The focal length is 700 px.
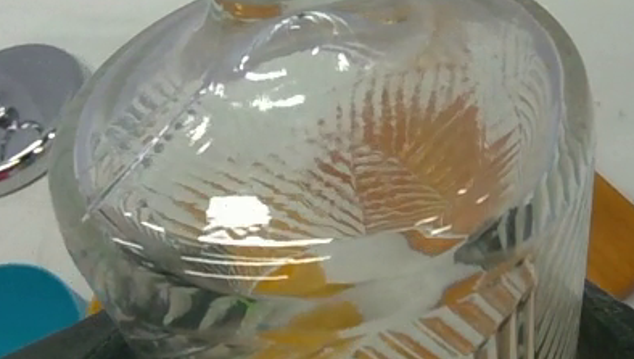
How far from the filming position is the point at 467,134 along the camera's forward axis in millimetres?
69

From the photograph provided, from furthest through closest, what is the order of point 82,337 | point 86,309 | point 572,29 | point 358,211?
point 572,29 > point 86,309 > point 82,337 > point 358,211

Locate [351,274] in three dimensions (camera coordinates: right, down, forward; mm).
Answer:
(3, 9, 64)

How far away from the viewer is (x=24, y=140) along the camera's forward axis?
0.559 m

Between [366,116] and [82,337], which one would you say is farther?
[82,337]

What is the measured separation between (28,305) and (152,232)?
0.844 feet

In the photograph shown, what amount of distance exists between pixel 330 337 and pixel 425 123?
0.023m

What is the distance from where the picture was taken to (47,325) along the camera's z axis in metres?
0.309

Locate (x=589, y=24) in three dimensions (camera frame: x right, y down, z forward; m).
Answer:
(0.198, -0.112, 0.491)

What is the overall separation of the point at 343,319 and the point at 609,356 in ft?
0.189

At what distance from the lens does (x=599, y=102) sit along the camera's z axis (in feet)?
1.481

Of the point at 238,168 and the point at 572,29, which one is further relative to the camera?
the point at 572,29

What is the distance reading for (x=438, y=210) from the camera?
0.217 feet

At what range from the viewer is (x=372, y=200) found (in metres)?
0.067

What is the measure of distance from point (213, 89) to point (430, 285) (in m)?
0.031

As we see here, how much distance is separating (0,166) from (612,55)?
0.456 meters

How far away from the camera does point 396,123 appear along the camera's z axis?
70mm

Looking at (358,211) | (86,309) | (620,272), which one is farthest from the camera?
(620,272)

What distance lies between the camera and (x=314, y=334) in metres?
0.066

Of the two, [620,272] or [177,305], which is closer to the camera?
[177,305]

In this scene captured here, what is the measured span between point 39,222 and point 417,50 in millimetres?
504

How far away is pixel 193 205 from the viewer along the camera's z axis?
0.230 ft

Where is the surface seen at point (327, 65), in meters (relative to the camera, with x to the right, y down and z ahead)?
(0.001, -0.012, 0.073)
